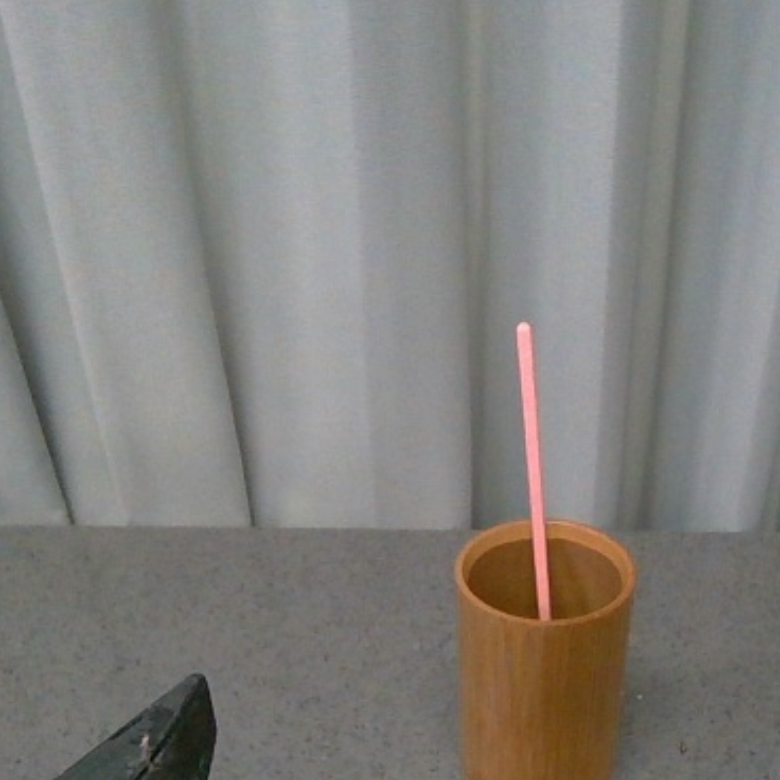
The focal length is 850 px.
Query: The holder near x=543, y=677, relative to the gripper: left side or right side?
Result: Right, judging by the image.
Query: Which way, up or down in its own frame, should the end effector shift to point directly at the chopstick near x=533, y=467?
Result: Go down.
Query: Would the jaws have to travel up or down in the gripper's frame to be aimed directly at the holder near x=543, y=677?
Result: Move down.
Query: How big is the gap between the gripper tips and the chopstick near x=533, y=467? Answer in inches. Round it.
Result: Looks like 12in.
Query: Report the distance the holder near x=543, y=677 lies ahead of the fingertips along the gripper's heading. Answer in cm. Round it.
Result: That'd be 20cm.
